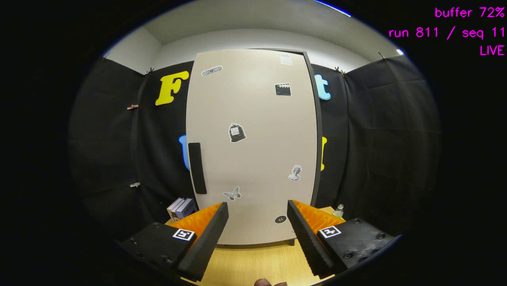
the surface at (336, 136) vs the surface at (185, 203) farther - the surface at (336, 136)
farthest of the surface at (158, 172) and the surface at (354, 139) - the surface at (354, 139)
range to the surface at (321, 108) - 852 millimetres
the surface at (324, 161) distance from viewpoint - 893 millimetres
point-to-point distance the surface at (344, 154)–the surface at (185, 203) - 1143 millimetres
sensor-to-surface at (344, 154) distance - 885 millimetres
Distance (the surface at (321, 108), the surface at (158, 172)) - 1283 millimetres
